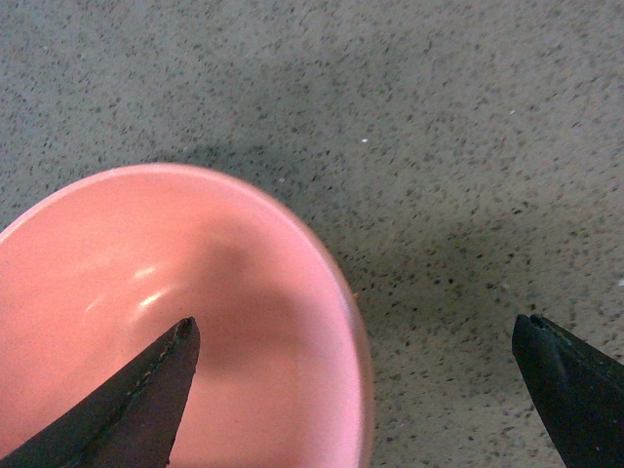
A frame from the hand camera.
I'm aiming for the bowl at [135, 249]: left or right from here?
left
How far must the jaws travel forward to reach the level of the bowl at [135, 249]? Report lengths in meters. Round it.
0.05
